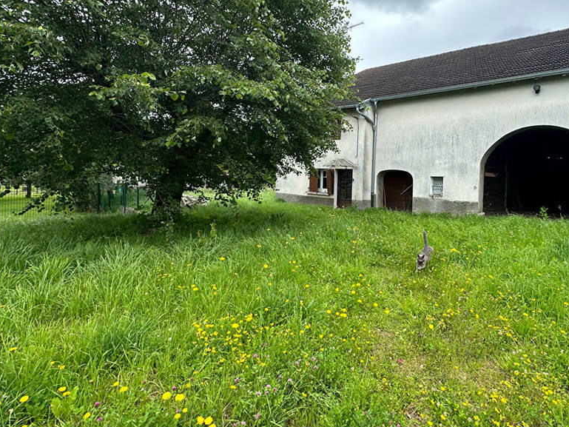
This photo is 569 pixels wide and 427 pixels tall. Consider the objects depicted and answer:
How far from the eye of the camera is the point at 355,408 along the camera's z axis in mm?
2204

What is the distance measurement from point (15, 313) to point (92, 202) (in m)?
8.61

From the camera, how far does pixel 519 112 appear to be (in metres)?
8.41

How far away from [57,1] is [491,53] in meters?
14.7

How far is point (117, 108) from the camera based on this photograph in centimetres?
583

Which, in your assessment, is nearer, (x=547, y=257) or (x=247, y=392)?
(x=247, y=392)

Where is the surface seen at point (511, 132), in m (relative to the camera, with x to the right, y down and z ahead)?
(7.93, -2.83, 8.64)

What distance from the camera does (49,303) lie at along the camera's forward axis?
3778mm

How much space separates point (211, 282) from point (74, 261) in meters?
2.30

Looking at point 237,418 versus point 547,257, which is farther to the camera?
point 547,257

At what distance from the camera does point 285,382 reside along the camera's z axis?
8.31 ft

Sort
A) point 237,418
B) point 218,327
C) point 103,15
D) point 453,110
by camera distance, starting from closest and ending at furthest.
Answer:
point 237,418 → point 218,327 → point 103,15 → point 453,110

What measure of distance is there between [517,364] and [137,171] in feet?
20.1

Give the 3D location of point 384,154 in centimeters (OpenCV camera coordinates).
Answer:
(445, -263, 1180)

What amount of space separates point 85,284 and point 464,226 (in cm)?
808

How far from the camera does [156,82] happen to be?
16.8ft

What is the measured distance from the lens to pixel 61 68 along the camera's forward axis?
17.7ft

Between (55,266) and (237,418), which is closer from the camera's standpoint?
(237,418)

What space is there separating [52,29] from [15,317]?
3.96 meters

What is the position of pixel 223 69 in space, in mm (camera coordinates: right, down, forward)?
(-970, -2424, 4777)

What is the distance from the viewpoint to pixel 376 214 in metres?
9.85

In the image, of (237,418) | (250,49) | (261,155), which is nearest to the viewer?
(237,418)

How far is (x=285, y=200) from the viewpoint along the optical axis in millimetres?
16269
